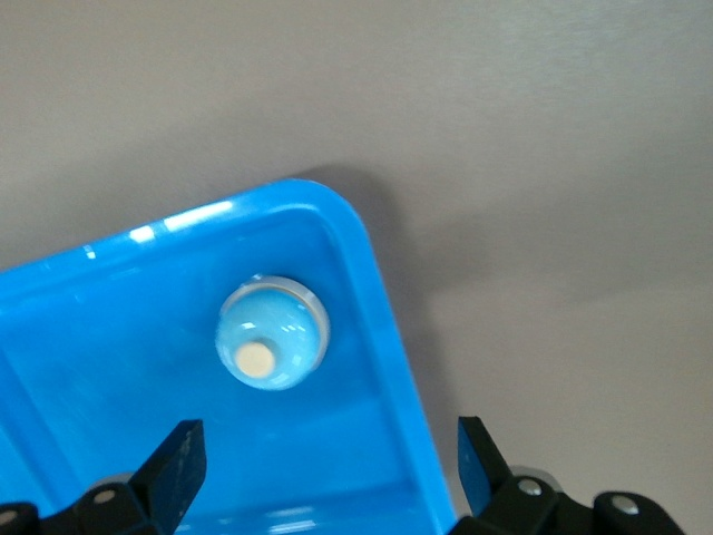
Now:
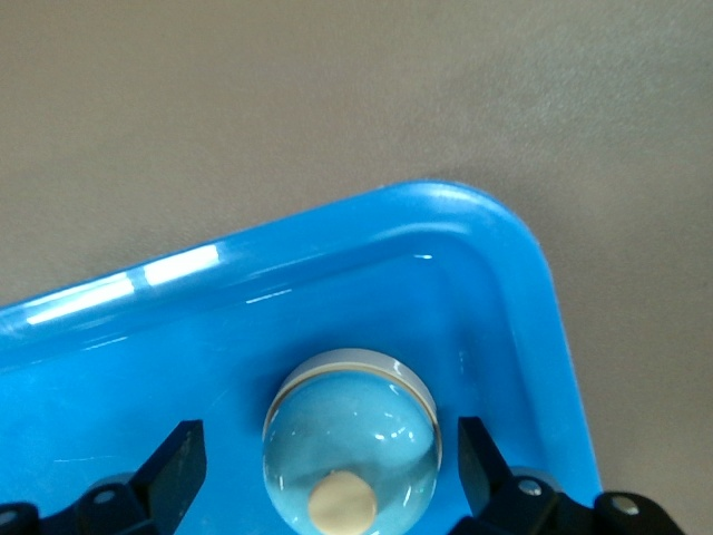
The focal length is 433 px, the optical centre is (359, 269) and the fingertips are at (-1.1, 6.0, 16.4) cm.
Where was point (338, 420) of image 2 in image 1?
[259, 316]
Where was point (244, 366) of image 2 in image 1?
[210, 286]
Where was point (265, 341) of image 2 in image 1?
[222, 271]
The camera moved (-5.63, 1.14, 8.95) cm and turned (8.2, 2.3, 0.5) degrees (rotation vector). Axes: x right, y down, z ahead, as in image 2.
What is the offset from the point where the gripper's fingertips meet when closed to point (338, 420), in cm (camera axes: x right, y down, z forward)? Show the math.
In image 1: (259, 316)
Lens distortion: small
Corrected for the turn = (259, 316) rotated by (-8.2, -2.3, -0.5) degrees = (238, 382)
Parallax in x = 238 - 338 = -100 px
Pixels from centre = 238 - 359 = -121 px
Depth = (focal length * move right - pixels from centre * move ahead) / parallax = (433 * (-5.63) - (-121) * 8.95) / (-100) = (-2437.79 - (-1082.95)) / (-100) = -1354.84 / (-100) = 13.5 cm
Right of the camera = (x - centre x) * depth / focal length = (338 - 359) * 13.5 / 433 = -0.7 cm
Down from the camera = (y - centre y) * depth / focal length = (420 - 269) * 13.5 / 433 = 4.7 cm
Offset = (right, down, depth) - fingertips = (-0.7, 4.7, 13.5) - (-1.1, 6.0, 16.4) = (0.4, -1.3, -2.9) cm
Between the fingers? maybe
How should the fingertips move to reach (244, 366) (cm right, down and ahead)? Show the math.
In image 1: (210, 286)
Lens distortion: small
Corrected for the turn = (210, 286) rotated by (-8.2, -2.3, -0.5) degrees = (188, 351)
Parallax in x = 188 - 244 = -56 px
Pixels from centre = 188 - 359 = -171 px
Depth = (focal length * move right - pixels from centre * move ahead) / parallax = (433 * (-5.63) - (-171) * 8.95) / (-56) = (-2437.79 - (-1530.45)) / (-56) = -907.34 / (-56) = 16.2 cm
Right of the camera = (x - centre x) * depth / focal length = (244 - 359) * 16.2 / 433 = -4.3 cm
Down from the camera = (y - centre y) * depth / focal length = (366 - 269) * 16.2 / 433 = 3.6 cm
Offset = (right, down, depth) - fingertips = (-4.3, 3.6, 16.2) - (-1.1, 6.0, 16.4) = (-3.2, -2.4, -0.2) cm
Between the fingers? no
